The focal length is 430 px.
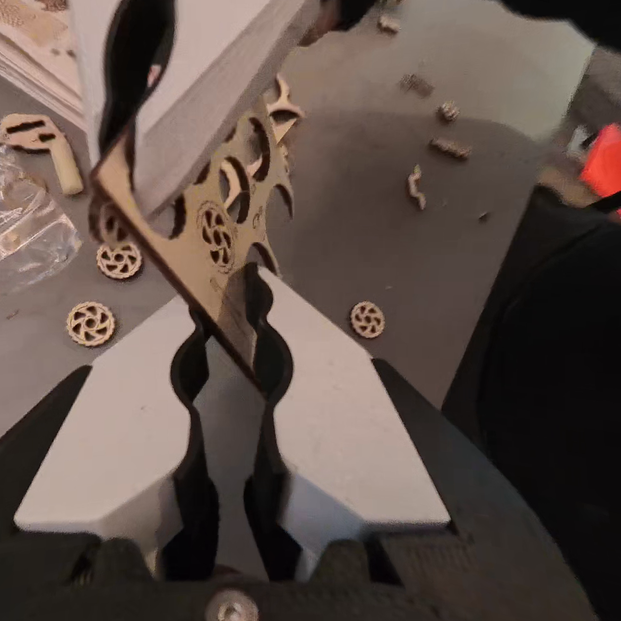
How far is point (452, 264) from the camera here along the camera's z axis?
0.303 meters

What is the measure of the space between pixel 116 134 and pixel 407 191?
0.775 feet

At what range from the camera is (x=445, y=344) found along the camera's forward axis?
0.921ft

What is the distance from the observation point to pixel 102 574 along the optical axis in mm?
51

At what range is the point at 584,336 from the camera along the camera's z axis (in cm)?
26.5

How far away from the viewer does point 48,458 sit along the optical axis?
65 mm

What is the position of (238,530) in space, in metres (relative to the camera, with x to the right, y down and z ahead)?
(-0.035, 0.103, 0.195)

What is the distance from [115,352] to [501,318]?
0.281m

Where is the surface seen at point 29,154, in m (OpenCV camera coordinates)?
(-0.144, -0.080, 0.198)

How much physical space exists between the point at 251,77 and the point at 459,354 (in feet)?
0.757

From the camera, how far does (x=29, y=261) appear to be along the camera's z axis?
0.181 m

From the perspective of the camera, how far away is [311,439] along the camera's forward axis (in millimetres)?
77

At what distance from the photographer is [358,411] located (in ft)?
0.276

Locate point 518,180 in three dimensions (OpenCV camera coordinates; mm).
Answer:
(149, -97, 357)

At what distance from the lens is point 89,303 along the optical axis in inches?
7.38
